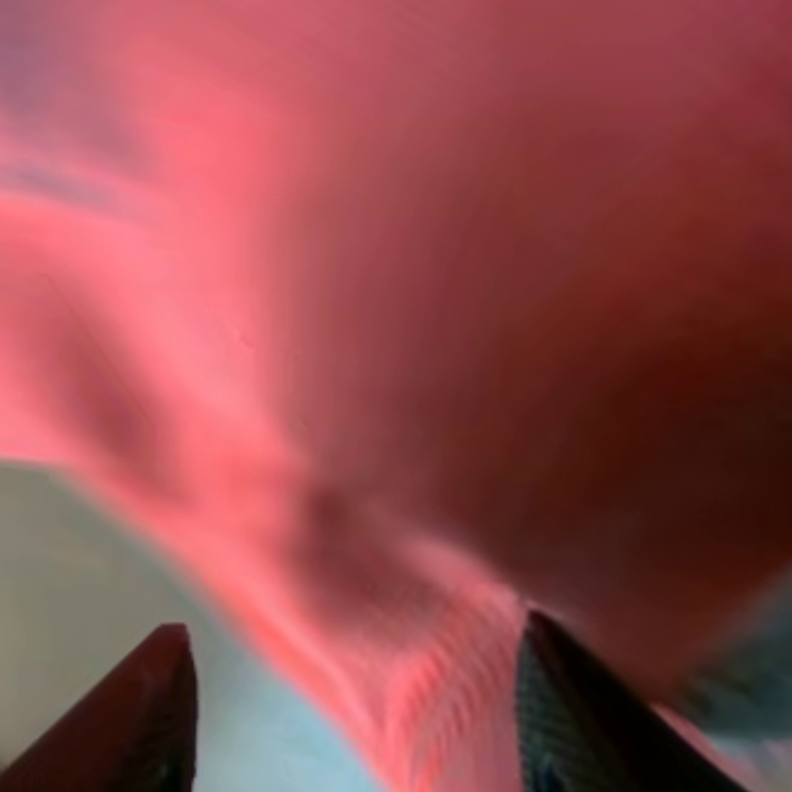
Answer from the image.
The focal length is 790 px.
find the forward offset of the red fabric located at (x=507, y=287) from the fingertips along the approach axis
3.5 cm

In the photo, does the red fabric located at (x=507, y=287) appear to the left of the hand? Answer yes or no.
no

Which vertical way does the arm shift, in its camera's picture, to aim straight at the red fabric located at (x=507, y=287)?
up

